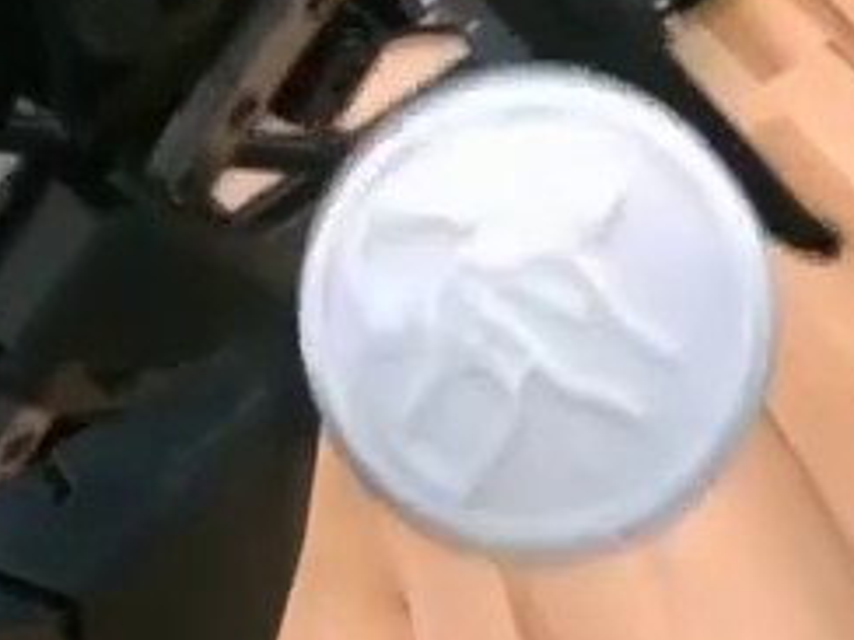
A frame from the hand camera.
[request] Grasp planning: width of the white cap seen at (533, 309)?
[reply] 0.04 m.
